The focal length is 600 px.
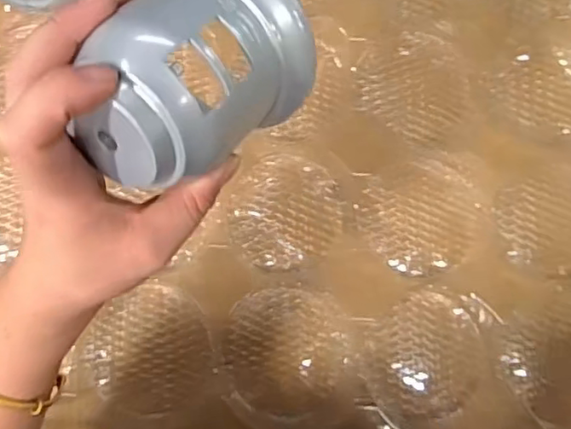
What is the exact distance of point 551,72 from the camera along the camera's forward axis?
0.520m

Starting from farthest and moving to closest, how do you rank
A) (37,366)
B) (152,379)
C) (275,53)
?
(152,379) → (37,366) → (275,53)

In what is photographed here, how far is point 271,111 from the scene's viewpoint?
0.824 ft

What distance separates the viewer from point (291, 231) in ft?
1.595

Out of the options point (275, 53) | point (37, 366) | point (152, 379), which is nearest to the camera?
point (275, 53)

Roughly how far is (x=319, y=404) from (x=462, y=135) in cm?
24.4

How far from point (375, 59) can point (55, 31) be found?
1.113 feet

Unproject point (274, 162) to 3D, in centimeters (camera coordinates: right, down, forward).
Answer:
(-1.1, -4.4, 48.6)

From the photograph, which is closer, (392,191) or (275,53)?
(275,53)

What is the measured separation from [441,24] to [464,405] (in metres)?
0.306

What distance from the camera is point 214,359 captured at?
0.473 m

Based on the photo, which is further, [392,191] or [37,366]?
[392,191]

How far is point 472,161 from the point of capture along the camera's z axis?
50.5cm

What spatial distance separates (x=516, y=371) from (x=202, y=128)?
38.2 cm

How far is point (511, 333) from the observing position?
503mm

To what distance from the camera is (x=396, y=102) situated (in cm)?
50.4

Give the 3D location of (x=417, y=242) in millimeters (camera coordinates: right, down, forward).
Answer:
(103, 20, 498)

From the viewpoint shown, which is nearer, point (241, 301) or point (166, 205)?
point (166, 205)

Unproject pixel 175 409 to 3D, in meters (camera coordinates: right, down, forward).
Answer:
(-0.087, 0.147, 0.465)

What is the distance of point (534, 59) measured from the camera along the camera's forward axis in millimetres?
519

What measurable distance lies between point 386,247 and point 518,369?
0.439ft

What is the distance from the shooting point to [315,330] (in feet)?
1.590

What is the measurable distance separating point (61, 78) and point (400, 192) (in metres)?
0.355
